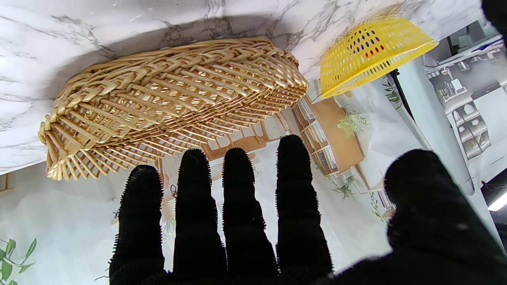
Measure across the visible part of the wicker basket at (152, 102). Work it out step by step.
Actual size ≈ 26.4 cm
Edges: (39, 138), (296, 60)
Size in the image = √((296 - 39)² + (138 - 60)²) = 269 px
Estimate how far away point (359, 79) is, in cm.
46.4
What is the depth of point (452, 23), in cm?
55.3
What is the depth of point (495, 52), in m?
2.42
